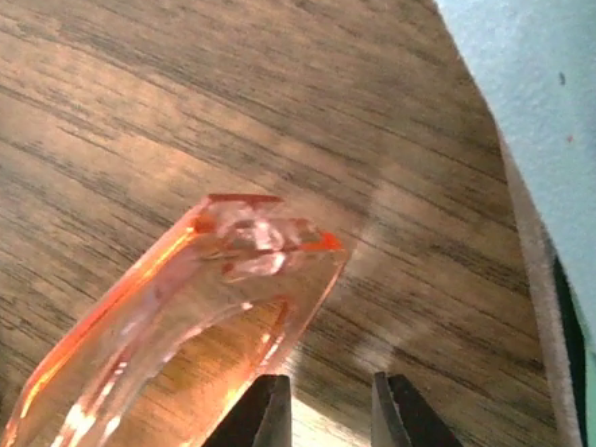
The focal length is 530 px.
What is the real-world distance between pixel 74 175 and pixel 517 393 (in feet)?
0.317

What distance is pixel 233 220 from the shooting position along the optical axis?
0.101m

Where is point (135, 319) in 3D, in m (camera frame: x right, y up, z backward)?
(-0.034, -0.020, -0.113)

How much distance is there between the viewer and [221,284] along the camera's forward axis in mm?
104

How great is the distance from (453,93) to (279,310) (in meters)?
0.051

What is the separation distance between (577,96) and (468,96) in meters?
0.019

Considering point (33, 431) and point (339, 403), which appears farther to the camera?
point (33, 431)

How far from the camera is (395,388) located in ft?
0.280

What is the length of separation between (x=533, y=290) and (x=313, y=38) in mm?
56

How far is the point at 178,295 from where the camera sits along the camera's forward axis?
108 millimetres

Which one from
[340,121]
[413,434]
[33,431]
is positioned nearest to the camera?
[413,434]

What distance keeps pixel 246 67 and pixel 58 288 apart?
6.6 cm

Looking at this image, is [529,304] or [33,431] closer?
[529,304]

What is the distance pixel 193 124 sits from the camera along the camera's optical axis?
0.101 metres

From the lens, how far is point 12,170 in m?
0.118

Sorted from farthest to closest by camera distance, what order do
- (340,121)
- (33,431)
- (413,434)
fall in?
(33,431), (340,121), (413,434)

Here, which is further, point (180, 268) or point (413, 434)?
point (180, 268)

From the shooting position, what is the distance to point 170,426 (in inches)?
4.55

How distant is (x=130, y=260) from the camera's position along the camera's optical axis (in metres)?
0.112

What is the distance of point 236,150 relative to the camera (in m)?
0.099

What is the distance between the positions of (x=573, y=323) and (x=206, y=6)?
0.083m

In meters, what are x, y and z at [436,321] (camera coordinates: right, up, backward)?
(0.024, -0.017, -0.092)

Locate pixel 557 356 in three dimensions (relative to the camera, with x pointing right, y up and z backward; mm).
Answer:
(42, -22, -84)
